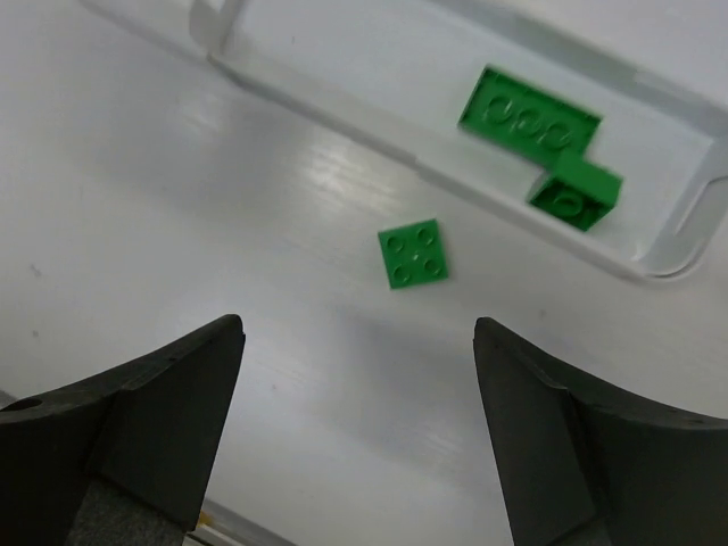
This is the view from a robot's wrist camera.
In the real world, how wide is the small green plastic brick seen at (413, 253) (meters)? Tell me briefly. Looks like 0.030 metres.
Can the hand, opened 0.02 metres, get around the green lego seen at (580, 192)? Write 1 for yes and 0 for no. 0
